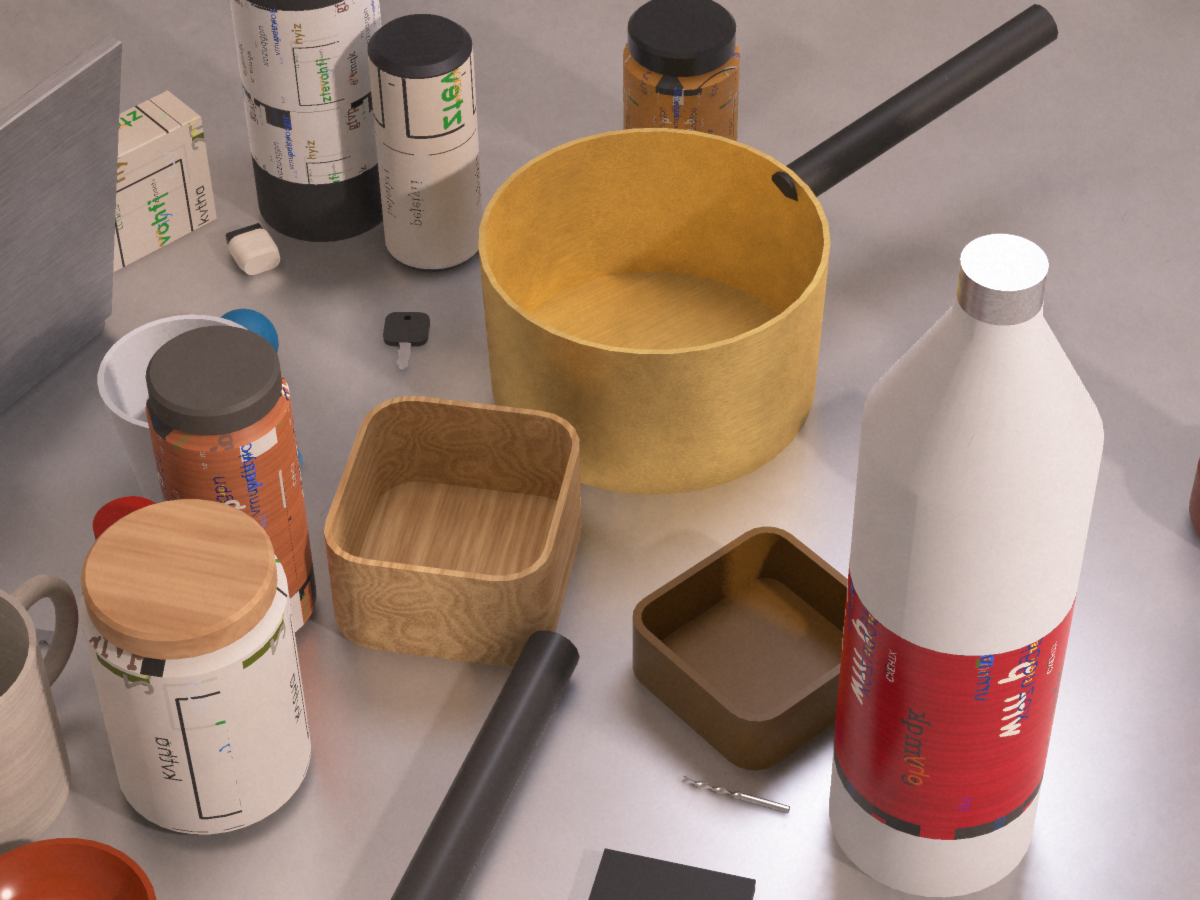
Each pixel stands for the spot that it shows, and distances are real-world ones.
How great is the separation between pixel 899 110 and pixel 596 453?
23.7 cm

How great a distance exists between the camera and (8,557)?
3.914 feet

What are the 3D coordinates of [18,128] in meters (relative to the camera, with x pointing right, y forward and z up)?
(-0.260, 1.119, 0.144)

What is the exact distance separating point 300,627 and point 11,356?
214mm

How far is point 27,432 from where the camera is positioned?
1254 millimetres

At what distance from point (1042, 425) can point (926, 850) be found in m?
0.228

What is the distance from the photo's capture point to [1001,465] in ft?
2.886

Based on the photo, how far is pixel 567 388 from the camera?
1.181 meters

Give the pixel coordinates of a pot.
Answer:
(686, 279)

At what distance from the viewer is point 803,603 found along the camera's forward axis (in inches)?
45.75

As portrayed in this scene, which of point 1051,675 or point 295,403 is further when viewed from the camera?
point 295,403

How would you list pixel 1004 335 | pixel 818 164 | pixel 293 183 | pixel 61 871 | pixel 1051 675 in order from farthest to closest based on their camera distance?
pixel 293 183, pixel 818 164, pixel 61 871, pixel 1051 675, pixel 1004 335

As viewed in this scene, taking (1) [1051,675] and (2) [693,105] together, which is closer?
(1) [1051,675]

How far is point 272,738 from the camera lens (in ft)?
3.436

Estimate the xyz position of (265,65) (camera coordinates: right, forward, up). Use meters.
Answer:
(-0.171, 1.280, 0.197)

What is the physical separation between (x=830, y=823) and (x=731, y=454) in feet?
0.689

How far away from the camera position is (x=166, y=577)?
3.303 ft

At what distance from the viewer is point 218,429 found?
1.048 m
